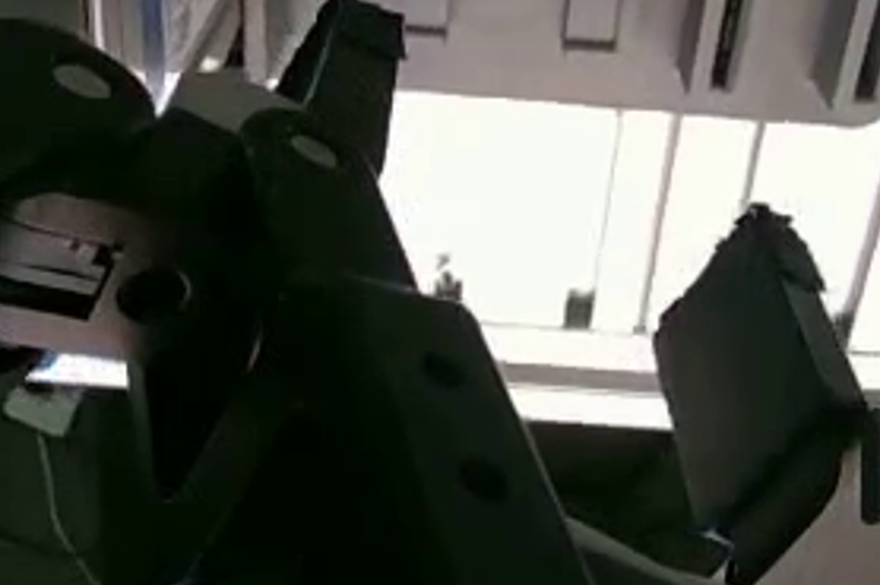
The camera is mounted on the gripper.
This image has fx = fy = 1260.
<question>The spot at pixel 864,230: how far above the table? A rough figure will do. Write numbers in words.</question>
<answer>Zero centimetres</answer>
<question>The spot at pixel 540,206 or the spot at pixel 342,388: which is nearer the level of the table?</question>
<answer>The spot at pixel 540,206</answer>
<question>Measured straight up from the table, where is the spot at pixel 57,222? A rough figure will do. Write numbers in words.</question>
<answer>Twenty-three centimetres</answer>
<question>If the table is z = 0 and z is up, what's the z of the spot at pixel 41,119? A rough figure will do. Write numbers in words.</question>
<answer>Twenty-three centimetres</answer>
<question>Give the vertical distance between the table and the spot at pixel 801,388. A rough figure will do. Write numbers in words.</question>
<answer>Twenty-one centimetres</answer>
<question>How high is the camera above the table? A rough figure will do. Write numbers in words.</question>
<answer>Thirty-two centimetres</answer>
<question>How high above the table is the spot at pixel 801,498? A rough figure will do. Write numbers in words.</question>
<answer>Twenty-two centimetres</answer>
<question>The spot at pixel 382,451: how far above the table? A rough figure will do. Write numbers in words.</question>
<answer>Twenty-six centimetres</answer>
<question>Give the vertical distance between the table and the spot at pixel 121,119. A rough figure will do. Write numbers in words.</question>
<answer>Twenty-three centimetres</answer>
